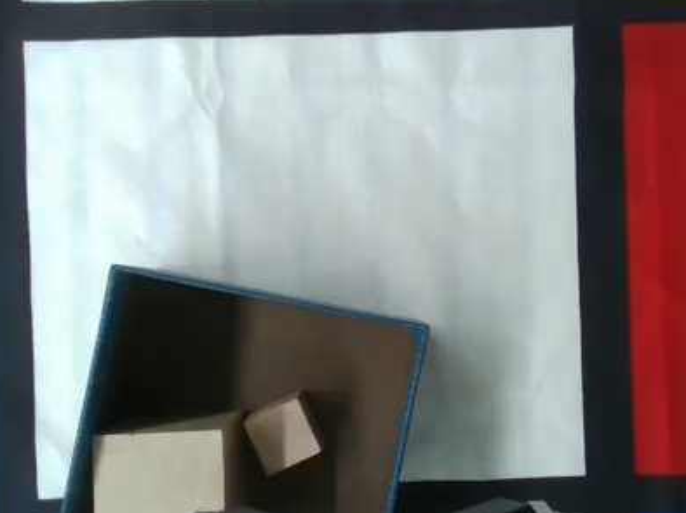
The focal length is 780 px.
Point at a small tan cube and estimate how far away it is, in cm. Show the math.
Position in the image: (281, 428)
Edges: (255, 447), (312, 421)
Size in pixels = sqrt((312 - 255)^2 + (447 - 421)^2) = 63 px
Physical size ≈ 3.1 cm
Depth = focal length * physical size / size in pixels = 780 * 3.1 / 63 = 38.4 cm
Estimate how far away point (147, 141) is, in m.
0.42
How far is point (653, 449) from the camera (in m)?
0.43
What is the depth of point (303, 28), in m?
0.43
